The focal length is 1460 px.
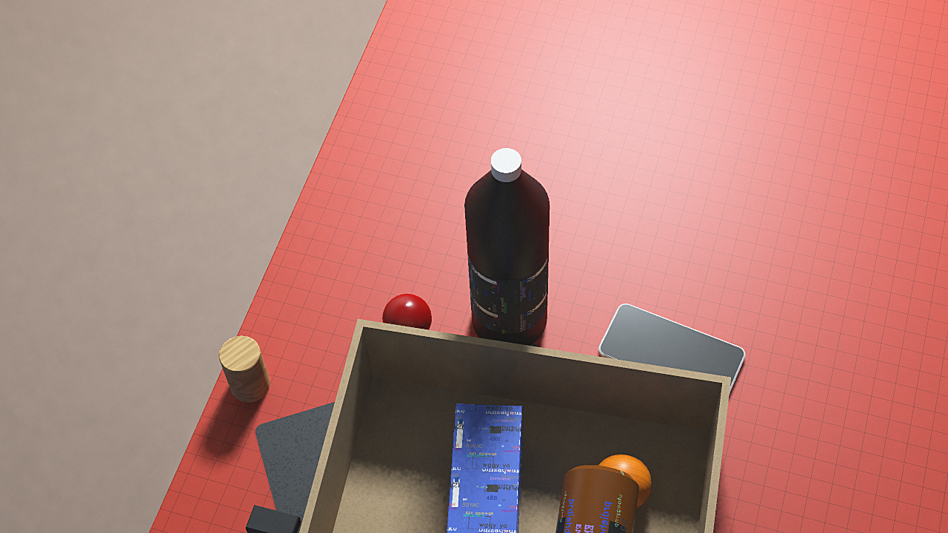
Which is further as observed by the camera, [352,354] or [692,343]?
[692,343]

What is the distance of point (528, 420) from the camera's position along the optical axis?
162.7cm

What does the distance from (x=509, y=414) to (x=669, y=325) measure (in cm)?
25.8

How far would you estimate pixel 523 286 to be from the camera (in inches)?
61.50

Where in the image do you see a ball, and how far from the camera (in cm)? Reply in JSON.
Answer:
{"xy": [407, 312], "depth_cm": 164.4}

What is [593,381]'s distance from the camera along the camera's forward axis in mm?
1566

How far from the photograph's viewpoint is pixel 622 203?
5.840ft

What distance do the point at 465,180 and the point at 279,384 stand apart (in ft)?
1.151

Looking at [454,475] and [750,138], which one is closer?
[454,475]

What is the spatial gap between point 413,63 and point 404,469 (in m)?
0.577

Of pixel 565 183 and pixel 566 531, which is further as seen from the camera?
pixel 565 183

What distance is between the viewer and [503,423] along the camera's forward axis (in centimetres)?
152.1

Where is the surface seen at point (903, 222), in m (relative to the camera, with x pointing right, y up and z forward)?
(0.517, 0.053, 1.753)

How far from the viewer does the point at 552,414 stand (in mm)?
1630

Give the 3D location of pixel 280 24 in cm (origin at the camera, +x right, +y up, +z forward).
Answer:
(-42.0, 52.6, 316.4)

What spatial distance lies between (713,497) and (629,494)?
8.3cm

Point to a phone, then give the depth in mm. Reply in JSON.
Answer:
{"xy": [668, 344], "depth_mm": 1666}

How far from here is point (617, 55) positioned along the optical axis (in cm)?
190.4

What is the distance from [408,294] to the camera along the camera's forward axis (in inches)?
65.63
